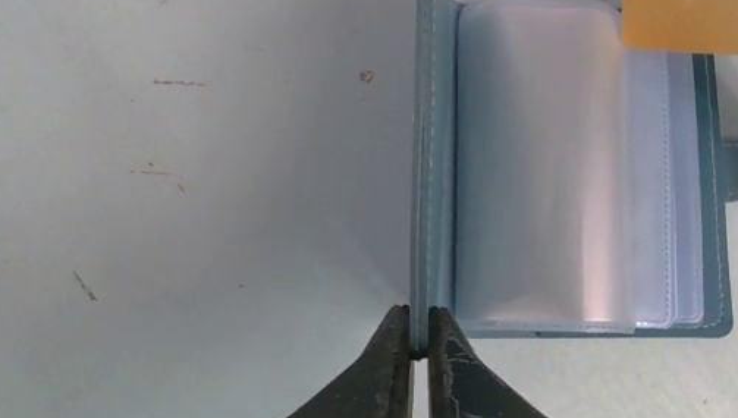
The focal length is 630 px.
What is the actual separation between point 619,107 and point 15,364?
191 millimetres

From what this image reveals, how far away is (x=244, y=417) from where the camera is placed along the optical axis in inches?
7.24

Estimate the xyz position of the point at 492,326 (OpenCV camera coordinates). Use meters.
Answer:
(0.036, 0.034, 0.177)

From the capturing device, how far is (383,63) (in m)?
0.202

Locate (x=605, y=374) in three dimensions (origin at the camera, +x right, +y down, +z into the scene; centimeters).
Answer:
(7.1, 5.0, 18.2)

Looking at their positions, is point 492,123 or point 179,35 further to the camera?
point 179,35

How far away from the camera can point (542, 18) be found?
0.187 m

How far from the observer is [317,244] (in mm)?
192

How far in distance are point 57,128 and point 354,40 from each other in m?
0.094

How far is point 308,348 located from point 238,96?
80mm

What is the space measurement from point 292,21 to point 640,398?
0.521 ft

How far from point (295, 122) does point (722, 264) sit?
13.6cm

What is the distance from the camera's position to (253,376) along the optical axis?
186 mm

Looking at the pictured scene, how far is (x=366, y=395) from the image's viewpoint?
9.2 centimetres

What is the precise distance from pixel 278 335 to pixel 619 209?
106mm

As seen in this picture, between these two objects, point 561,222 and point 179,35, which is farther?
point 179,35

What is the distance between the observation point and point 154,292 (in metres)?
0.191

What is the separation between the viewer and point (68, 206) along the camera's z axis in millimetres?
197

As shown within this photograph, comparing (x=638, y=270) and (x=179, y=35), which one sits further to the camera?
(x=179, y=35)

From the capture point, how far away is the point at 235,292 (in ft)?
0.625

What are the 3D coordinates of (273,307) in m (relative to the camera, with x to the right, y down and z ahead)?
(-0.028, 0.029, 0.189)
